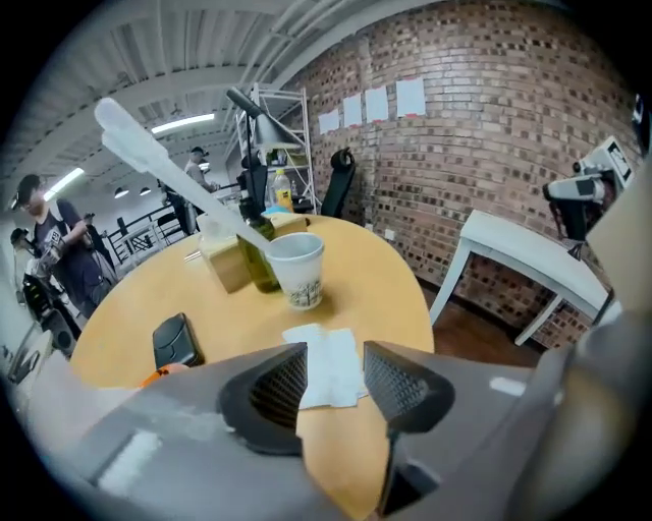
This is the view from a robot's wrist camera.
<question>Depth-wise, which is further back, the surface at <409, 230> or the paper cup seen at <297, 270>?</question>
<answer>the surface at <409, 230></answer>
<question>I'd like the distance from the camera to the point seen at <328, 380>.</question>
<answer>approximately 14.3 centimetres</answer>
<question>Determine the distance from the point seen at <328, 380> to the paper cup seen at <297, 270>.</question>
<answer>approximately 12.9 centimetres</answer>
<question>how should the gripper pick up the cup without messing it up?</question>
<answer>grip it gently around the sides and keep it upright so it doesn't get crushed or tip over.</answer>
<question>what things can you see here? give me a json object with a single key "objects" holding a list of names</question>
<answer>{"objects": ["round wooden table", "white cup", "translucent plastic dropper-like stick", "green bottle", "white tissue", "black case", "desk lamp", "white table", "brick wall", "papers on the wall", "people", "gripper"]}</answer>
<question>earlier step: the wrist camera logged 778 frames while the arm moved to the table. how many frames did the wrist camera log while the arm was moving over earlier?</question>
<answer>it logged 778 frames.</answer>
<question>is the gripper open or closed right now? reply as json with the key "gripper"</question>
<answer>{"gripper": "open"}</answer>
